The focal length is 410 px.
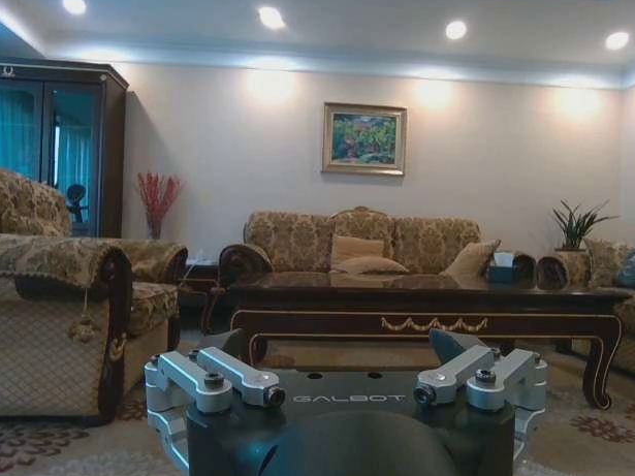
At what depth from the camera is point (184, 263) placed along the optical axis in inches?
96.27

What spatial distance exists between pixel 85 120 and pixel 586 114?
4.72m

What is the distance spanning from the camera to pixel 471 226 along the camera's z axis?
3679mm

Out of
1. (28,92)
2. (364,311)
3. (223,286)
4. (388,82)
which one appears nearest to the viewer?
(364,311)

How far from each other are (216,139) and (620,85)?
13.404 ft

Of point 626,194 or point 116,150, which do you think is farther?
point 626,194

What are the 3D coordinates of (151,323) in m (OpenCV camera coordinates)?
(-0.732, 0.378, 1.780)

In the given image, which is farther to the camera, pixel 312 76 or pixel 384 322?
pixel 312 76

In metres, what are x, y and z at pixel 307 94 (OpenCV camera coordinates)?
(-0.097, -1.374, 3.912)

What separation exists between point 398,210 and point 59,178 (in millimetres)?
2988

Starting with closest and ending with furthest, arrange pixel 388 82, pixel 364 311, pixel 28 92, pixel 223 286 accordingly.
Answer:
pixel 364 311 < pixel 223 286 < pixel 28 92 < pixel 388 82

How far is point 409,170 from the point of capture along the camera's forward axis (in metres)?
3.96

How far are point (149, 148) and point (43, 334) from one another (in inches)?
105.98

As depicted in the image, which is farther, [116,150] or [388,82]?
[388,82]

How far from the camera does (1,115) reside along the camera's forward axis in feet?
10.91

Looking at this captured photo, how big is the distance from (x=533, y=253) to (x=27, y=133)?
465.5 cm

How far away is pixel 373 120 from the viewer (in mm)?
3938

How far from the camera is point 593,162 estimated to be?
410.4 cm

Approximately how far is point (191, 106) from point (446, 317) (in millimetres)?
3145

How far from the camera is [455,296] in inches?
67.34

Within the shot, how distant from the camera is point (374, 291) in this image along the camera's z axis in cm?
167.0

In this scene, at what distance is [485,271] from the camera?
3096mm

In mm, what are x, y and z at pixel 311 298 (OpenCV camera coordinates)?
(-24, 249, 1661)
